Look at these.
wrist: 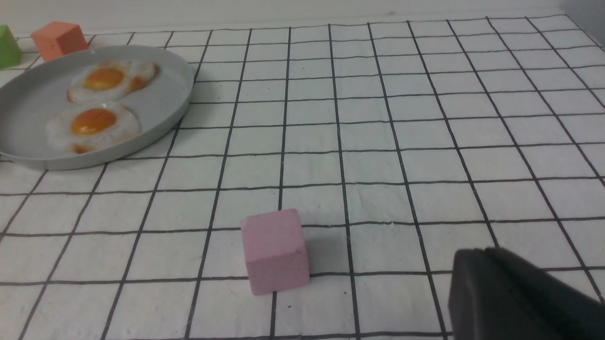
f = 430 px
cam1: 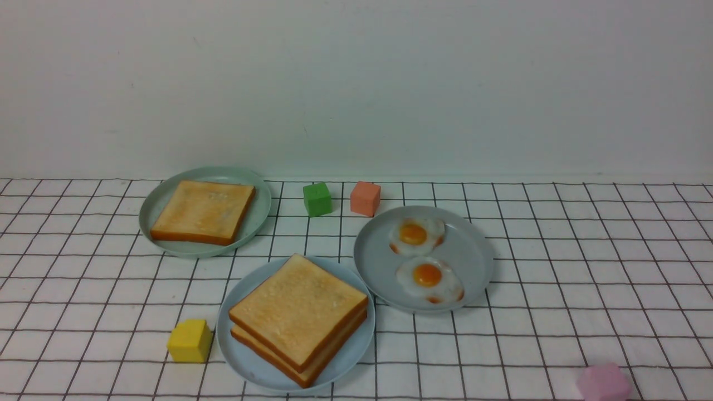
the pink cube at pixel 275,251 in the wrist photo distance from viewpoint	23.6 centimeters.
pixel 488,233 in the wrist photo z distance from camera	28.8 centimeters.
